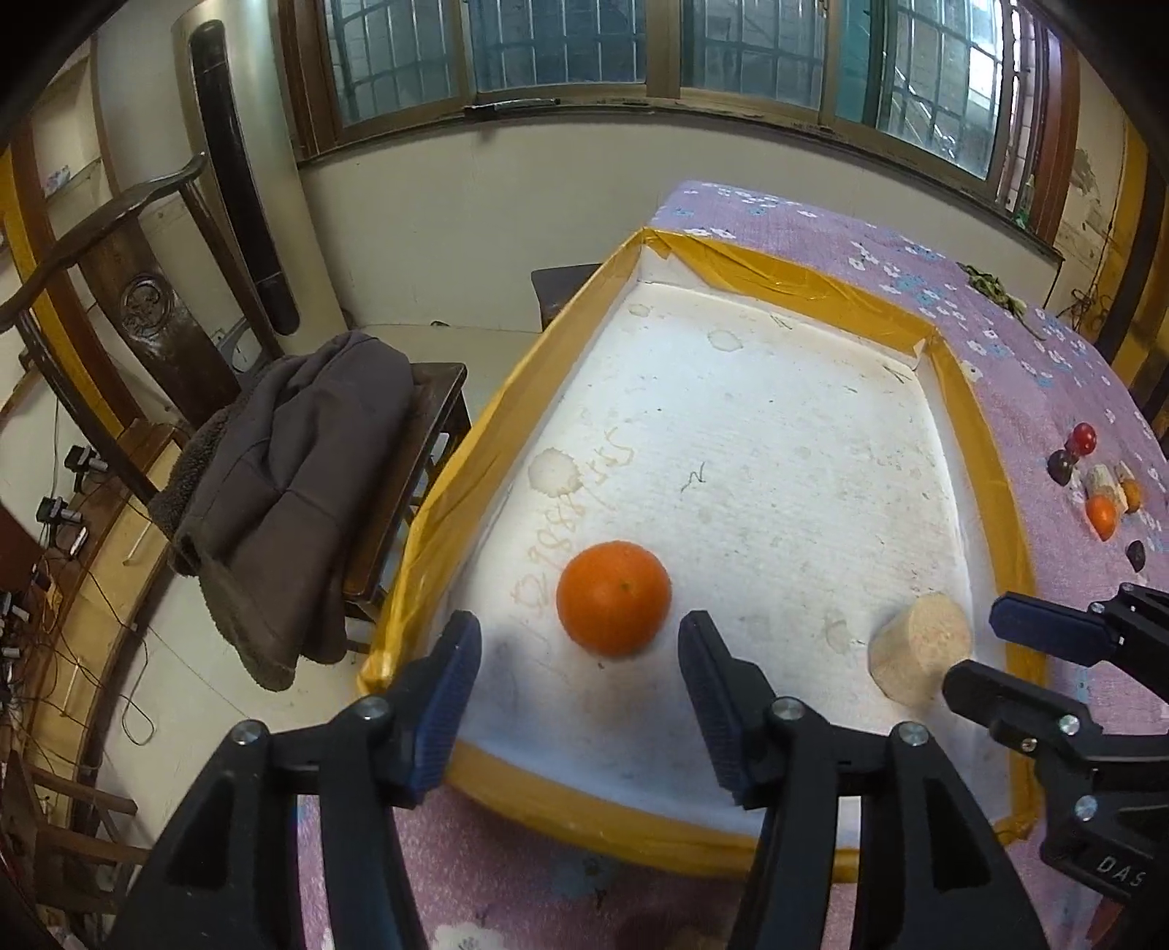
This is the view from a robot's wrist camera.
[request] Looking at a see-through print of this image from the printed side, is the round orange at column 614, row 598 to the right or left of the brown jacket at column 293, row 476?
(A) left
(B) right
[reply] (B) right
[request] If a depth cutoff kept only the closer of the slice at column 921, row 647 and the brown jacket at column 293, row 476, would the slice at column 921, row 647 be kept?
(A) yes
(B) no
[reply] (A) yes
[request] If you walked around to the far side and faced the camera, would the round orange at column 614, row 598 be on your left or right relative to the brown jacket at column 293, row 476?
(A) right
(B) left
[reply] (B) left
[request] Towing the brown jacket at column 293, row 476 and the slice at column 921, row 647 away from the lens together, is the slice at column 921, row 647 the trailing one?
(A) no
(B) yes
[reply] (B) yes
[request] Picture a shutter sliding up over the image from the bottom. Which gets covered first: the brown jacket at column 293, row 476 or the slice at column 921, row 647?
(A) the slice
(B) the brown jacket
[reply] (A) the slice
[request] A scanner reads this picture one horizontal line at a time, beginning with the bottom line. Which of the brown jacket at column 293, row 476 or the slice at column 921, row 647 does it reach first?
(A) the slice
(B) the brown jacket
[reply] (A) the slice
